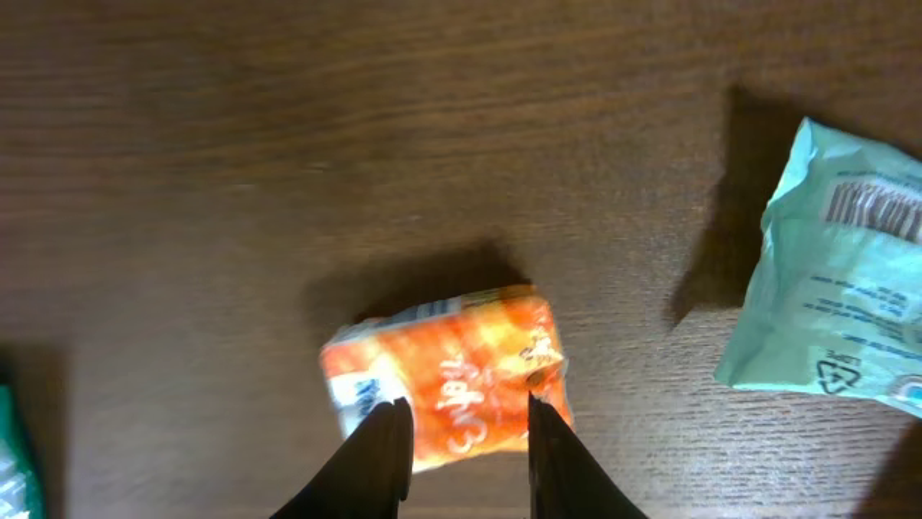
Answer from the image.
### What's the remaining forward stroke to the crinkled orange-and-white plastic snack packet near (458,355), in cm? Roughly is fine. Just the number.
5

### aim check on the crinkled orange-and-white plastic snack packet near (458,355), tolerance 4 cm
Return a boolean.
True

